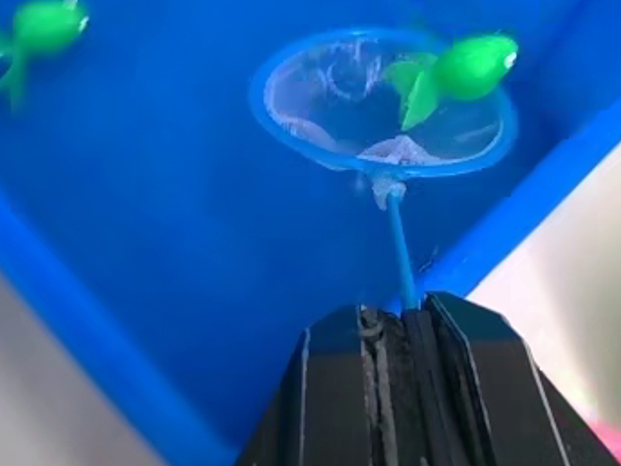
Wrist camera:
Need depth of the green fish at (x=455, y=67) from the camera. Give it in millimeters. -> 191
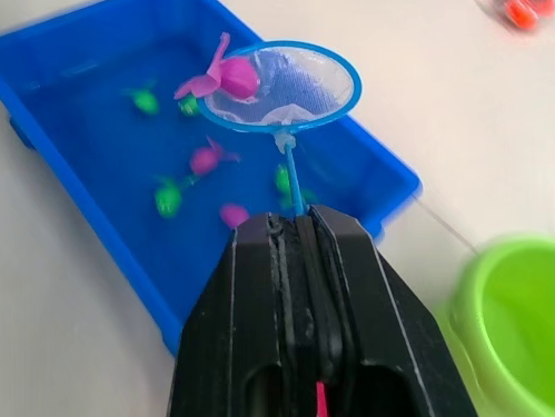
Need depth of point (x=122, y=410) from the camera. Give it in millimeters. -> 259
